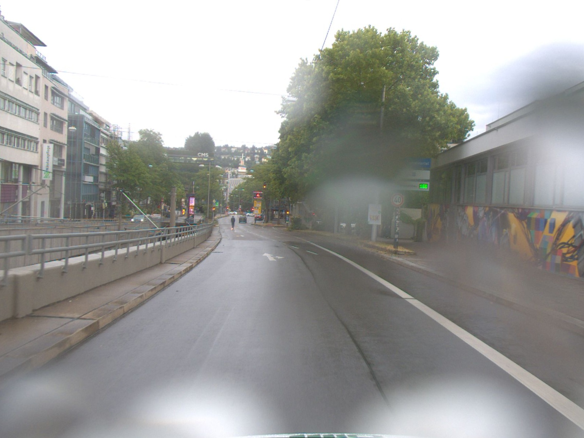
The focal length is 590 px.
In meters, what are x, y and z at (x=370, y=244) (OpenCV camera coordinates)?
(4.37, 1.35, 32.79)

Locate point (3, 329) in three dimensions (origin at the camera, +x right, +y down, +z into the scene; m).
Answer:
(-3.42, 1.24, 7.06)

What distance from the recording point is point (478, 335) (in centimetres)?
807

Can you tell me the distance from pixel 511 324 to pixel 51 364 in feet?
21.3

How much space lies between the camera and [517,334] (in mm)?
8199

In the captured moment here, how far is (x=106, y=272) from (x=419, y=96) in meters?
25.7

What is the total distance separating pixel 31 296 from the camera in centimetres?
782

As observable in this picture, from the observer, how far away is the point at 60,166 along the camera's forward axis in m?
77.3

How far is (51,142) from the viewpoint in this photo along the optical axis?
2869 inches

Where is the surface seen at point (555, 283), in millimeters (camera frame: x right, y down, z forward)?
(6521, 1508, 14432)

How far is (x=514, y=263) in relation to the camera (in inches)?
852

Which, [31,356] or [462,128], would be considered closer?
[31,356]

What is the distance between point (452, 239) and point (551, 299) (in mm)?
28183

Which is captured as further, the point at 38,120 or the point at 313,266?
the point at 38,120

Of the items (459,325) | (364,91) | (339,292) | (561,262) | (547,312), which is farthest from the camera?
(364,91)

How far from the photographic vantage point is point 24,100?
60735 millimetres

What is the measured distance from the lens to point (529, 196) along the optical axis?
22763mm

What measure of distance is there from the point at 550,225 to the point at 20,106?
54.6m

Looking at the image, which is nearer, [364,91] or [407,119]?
[407,119]

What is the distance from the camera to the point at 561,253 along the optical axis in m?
19.0

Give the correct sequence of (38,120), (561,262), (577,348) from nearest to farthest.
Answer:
1. (577,348)
2. (561,262)
3. (38,120)

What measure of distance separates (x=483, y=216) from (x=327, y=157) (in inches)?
449

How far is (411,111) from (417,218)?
23.9m
